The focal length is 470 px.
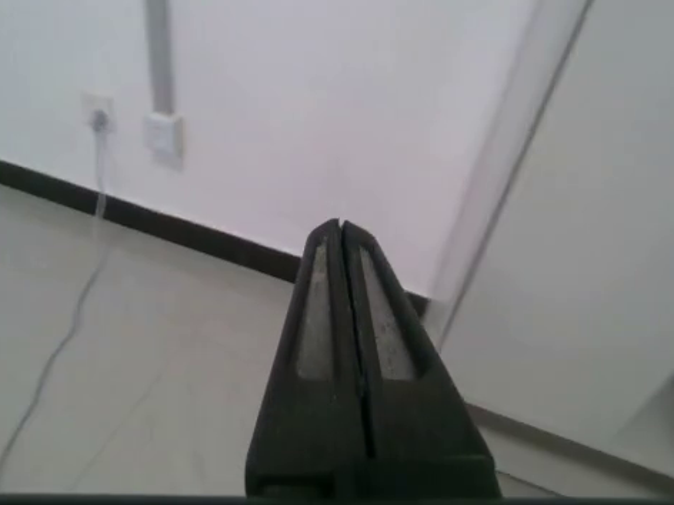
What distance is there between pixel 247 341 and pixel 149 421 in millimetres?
191

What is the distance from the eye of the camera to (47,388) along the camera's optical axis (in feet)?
2.169

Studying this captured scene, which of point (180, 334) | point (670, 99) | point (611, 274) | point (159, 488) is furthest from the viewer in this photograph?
point (180, 334)

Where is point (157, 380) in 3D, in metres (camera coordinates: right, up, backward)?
(-0.275, -0.196, -0.693)

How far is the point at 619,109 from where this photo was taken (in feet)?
1.206

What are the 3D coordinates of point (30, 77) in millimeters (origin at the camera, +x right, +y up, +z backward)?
(-547, 312, -790)

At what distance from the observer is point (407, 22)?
0.599 meters

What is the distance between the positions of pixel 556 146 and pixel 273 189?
0.481m

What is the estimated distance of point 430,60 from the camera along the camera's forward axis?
2.022 ft

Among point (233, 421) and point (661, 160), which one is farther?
point (233, 421)

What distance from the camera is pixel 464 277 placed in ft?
1.612

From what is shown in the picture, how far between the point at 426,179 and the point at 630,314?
1.060 ft

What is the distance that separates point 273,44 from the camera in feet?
2.150

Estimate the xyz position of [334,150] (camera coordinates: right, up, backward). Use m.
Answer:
(-0.005, 0.156, -0.714)

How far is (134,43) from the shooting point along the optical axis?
0.705 metres

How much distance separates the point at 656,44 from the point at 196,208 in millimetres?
702

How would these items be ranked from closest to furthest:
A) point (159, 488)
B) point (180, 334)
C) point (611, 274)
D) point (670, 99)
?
point (670, 99) < point (611, 274) < point (159, 488) < point (180, 334)

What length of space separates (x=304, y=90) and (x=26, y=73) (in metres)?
0.525

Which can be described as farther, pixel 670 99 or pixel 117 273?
pixel 117 273

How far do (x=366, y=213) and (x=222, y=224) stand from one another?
27.5 centimetres

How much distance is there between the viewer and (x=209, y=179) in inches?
31.60

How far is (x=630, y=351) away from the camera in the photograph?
0.499 metres
